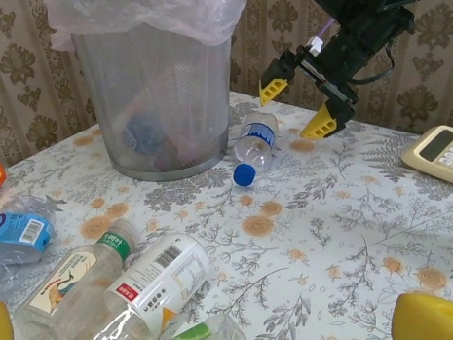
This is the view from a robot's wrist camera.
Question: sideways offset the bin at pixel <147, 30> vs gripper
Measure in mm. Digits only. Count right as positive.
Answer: -54

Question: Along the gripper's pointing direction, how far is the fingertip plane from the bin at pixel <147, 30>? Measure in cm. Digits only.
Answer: 40.2

